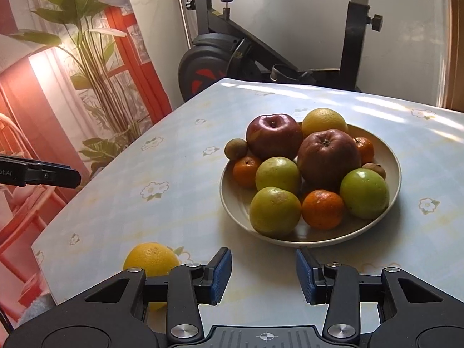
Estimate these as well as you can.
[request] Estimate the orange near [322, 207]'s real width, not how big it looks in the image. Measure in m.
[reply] Somewhere near 0.038 meters.
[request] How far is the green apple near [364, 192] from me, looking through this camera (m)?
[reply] Somewhere near 0.222 meters.
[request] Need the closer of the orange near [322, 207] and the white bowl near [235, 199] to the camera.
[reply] The orange is closer to the camera.
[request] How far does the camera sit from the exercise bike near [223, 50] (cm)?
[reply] Approximately 91.9 centimeters.
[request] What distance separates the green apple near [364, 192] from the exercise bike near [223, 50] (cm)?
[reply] approx 91.4 centimeters
